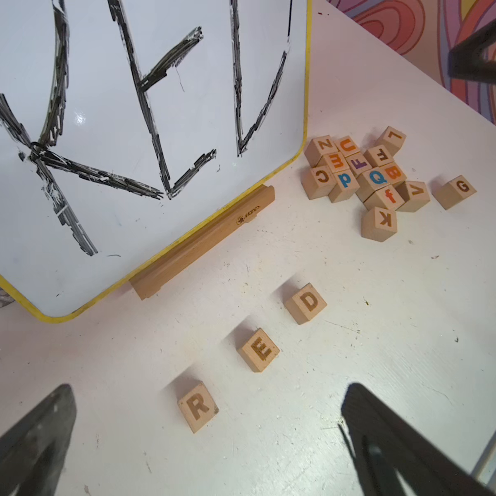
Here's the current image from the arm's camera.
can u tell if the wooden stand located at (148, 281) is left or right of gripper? left
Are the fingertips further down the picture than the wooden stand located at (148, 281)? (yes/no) Yes.
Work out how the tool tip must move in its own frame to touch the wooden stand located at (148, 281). Left: 5.9 cm, down: 6.9 cm, forward: 16.9 cm.
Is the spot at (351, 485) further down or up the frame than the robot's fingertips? Down.
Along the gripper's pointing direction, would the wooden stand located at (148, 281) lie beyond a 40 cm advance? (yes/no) No.
